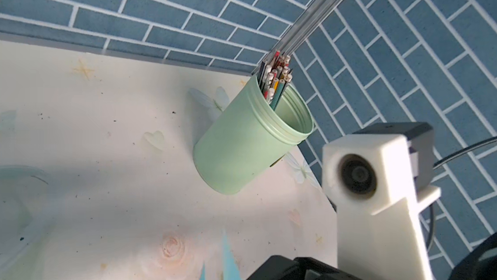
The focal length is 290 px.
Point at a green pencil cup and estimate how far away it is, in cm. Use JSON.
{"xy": [254, 133], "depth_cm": 37.9}
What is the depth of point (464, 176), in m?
0.513
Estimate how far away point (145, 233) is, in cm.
35.7
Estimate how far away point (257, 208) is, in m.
0.501
